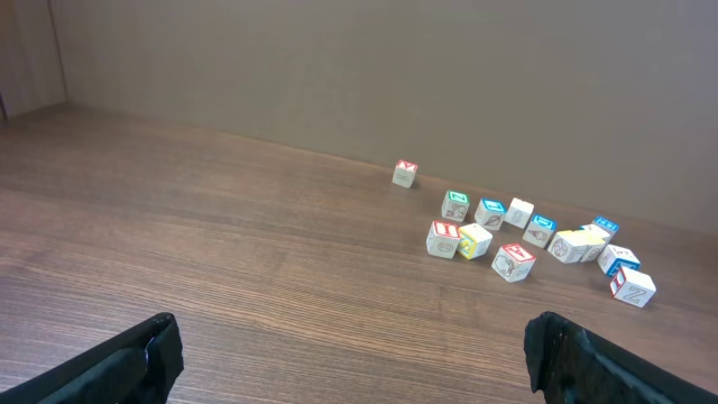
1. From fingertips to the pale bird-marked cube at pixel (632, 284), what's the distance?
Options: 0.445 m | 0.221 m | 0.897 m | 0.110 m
0.445 m
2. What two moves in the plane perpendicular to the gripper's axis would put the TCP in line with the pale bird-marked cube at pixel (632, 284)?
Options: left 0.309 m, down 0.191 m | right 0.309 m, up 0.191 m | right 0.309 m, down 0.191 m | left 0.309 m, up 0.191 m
right 0.309 m, down 0.191 m
